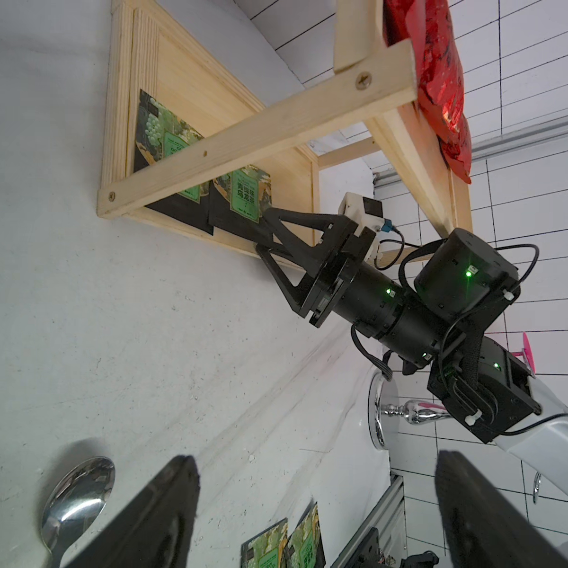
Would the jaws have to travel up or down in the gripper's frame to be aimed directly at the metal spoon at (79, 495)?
down
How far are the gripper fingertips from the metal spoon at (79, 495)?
18.4 cm
